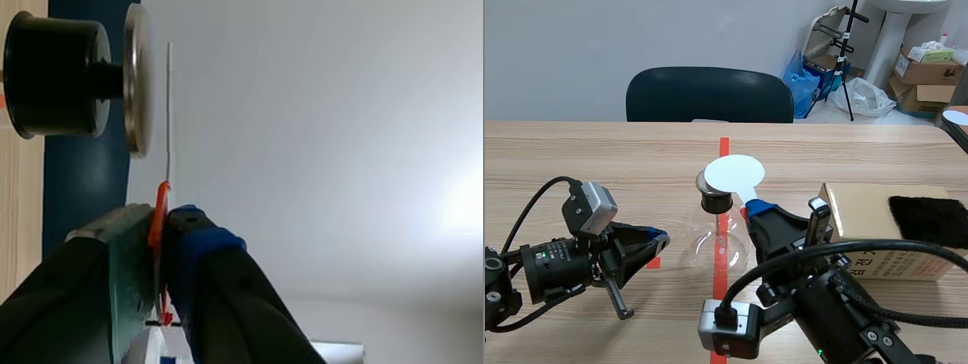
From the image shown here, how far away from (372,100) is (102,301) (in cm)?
127.3

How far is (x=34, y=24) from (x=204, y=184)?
4.939 feet

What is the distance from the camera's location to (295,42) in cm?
114.6

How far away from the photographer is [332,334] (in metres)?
2.457

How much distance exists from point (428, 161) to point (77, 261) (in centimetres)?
152.1

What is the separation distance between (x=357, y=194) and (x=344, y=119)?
1.245 feet

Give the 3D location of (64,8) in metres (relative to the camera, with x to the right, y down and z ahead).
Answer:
(-0.204, -0.200, 0.564)

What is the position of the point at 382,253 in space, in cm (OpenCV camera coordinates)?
(56.6, 28.9, 201.5)

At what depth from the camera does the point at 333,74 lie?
122.6 cm

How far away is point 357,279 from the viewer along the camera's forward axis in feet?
7.386

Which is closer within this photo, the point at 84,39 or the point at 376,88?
the point at 84,39

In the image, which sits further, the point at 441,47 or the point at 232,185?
the point at 232,185

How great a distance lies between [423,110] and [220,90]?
529 mm

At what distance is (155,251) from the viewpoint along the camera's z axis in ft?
0.395

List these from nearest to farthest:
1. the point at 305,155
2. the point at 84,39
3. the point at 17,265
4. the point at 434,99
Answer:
the point at 84,39
the point at 17,265
the point at 434,99
the point at 305,155

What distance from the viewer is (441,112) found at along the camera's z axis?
4.356 feet

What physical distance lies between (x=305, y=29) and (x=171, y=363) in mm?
1789

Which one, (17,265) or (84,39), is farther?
(17,265)

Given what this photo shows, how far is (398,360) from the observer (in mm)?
2413

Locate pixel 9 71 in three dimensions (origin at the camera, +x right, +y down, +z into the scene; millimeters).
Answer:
(-66, -31, 137)

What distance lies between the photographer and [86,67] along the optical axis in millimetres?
137

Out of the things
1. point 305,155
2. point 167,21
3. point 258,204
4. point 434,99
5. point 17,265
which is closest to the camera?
point 17,265

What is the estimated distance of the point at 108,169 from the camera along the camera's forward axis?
1.945ft
